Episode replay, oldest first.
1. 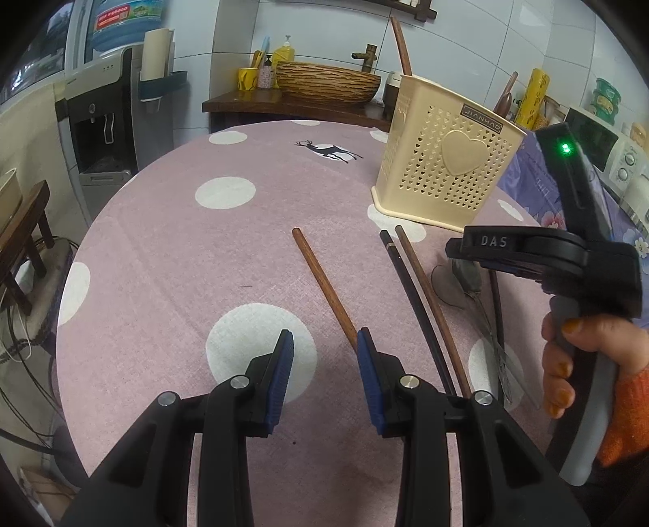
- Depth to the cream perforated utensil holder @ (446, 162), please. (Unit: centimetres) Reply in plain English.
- Along the camera's viewing axis, the cream perforated utensil holder @ (446, 162) is 21.6cm out.
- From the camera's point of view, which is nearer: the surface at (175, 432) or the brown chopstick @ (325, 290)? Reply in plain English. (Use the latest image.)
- Checking the surface at (175, 432) against the brown chopstick @ (325, 290), the one with less depth is the surface at (175, 432).
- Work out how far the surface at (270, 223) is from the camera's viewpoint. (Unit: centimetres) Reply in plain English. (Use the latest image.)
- The distance from the camera to the surface at (270, 223) is 22.7cm.
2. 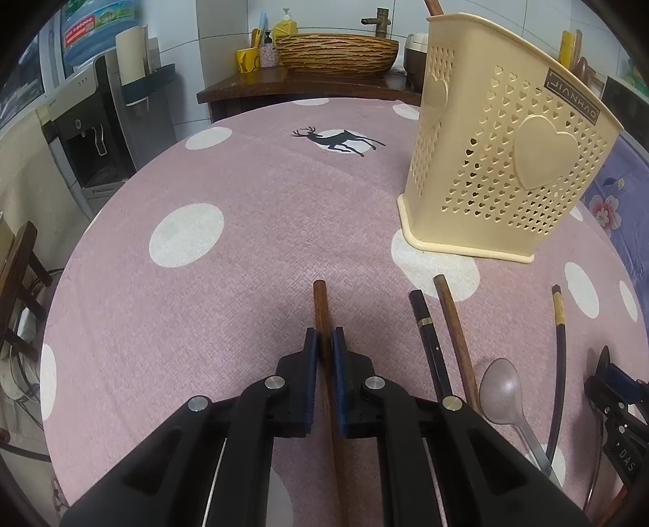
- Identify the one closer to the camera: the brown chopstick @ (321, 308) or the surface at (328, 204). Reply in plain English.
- Of the brown chopstick @ (321, 308) and the surface at (328, 204), the lower depth value goes to the brown chopstick @ (321, 308).
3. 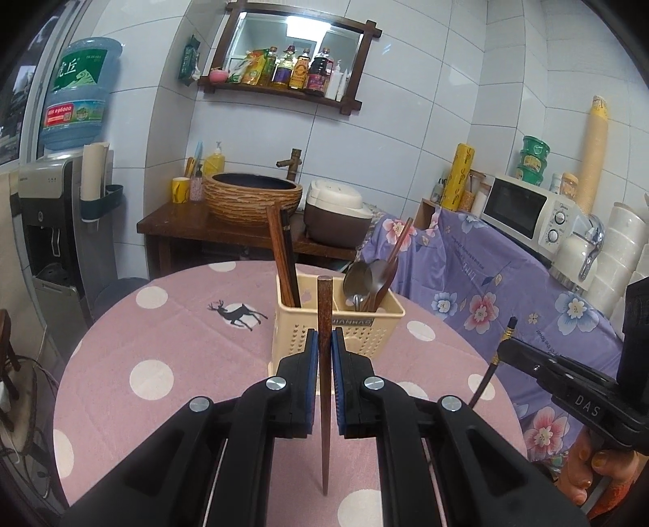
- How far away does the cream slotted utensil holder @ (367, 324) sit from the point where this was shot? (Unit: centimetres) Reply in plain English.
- The estimated depth of the cream slotted utensil holder @ (367, 324) from the camera is 26.6cm.
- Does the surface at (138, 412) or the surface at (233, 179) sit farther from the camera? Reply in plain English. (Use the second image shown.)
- Seen from the camera, of the surface at (138, 412) and the surface at (233, 179) the further one is the surface at (233, 179).
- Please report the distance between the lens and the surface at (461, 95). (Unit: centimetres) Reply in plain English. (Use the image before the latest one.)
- The distance between the lens and the surface at (461, 95) is 8.1cm.
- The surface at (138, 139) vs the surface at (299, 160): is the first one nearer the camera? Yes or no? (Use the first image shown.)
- No
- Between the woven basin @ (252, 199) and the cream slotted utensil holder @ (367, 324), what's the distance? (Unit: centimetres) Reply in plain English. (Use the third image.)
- From the woven basin @ (252, 199) to the cream slotted utensil holder @ (367, 324) it is 63.5cm.
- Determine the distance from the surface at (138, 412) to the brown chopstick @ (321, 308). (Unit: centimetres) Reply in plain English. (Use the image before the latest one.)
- The brown chopstick @ (321, 308) lies at a distance from the surface at (138, 412) of about 13.0cm.
